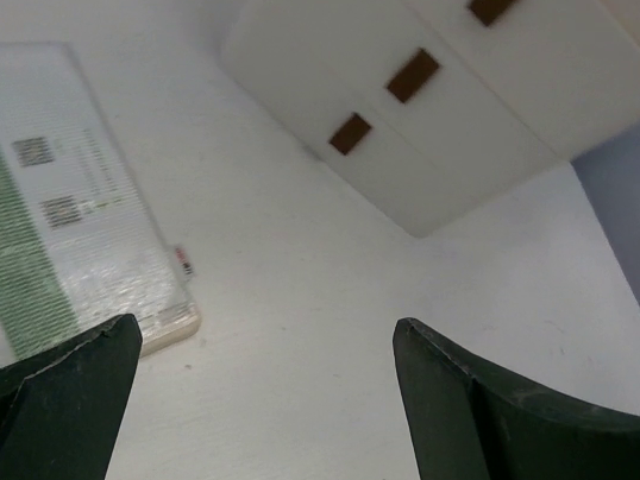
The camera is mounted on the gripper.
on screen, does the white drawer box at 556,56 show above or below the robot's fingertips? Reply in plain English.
The white drawer box at 556,56 appears above the robot's fingertips in the image.
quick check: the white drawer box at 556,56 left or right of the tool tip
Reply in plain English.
To bring the tool in line with the white drawer box at 556,56, nudge it right.
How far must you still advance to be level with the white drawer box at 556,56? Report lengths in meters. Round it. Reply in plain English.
Depth-wise, along the approach, the white drawer box at 556,56 lies in front of the fingers by 0.21 m.
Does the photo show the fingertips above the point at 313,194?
No.
